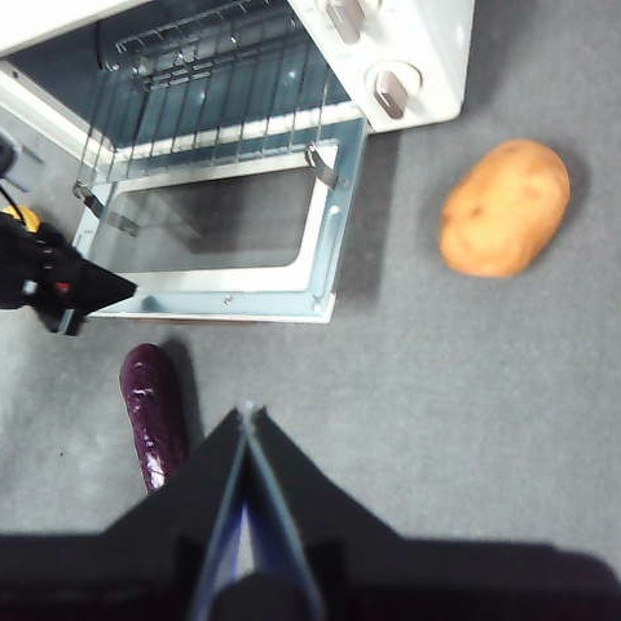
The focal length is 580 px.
Operator: In the image from the wrist camera, what shift lines the gripper up on the potato?
Robot: right by 14.9 cm and up by 0.4 cm
Operator: State whether the purple eggplant appears left or right of the gripper.
Robot: left
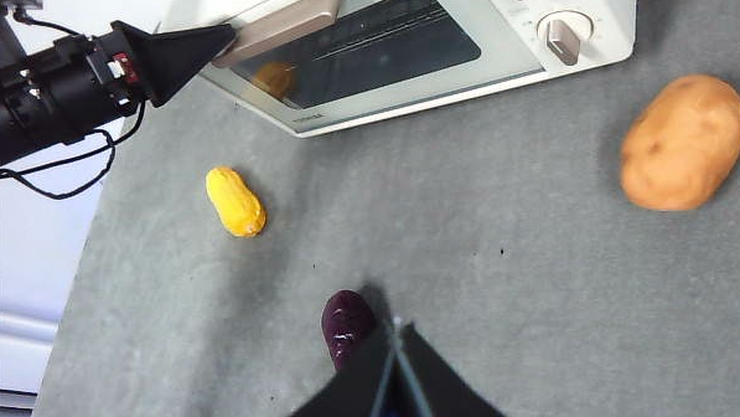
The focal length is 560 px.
Operator: State whether the round orange-brown matte potato at <683, 143> appears left or right of the gripper.
Robot: right
